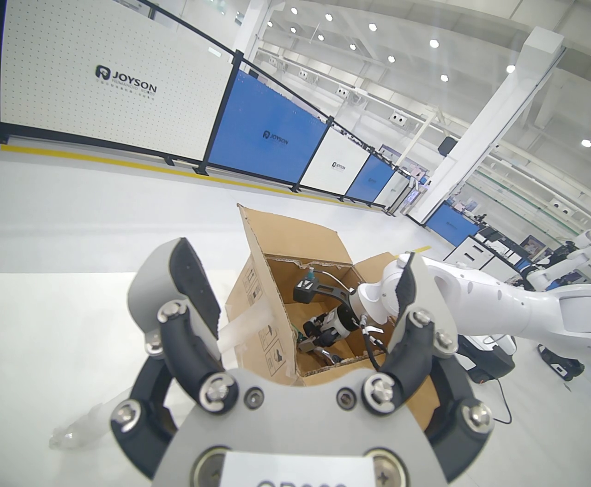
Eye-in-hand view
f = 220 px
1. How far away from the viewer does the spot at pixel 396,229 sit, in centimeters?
489.4
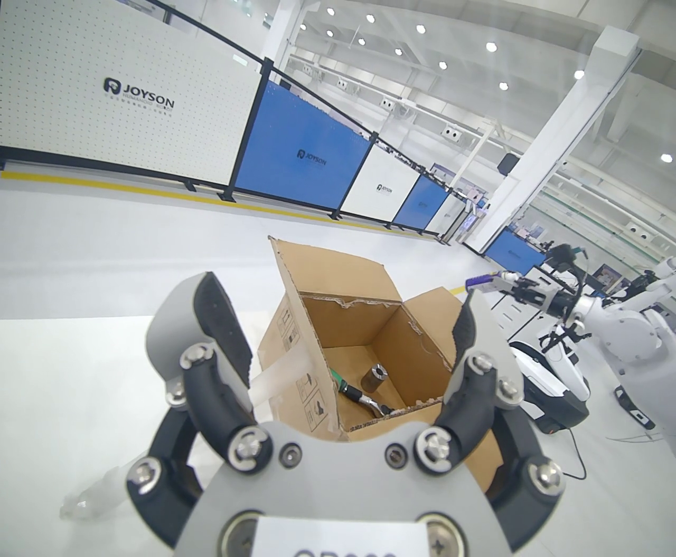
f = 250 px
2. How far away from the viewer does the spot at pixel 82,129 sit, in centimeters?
144.2
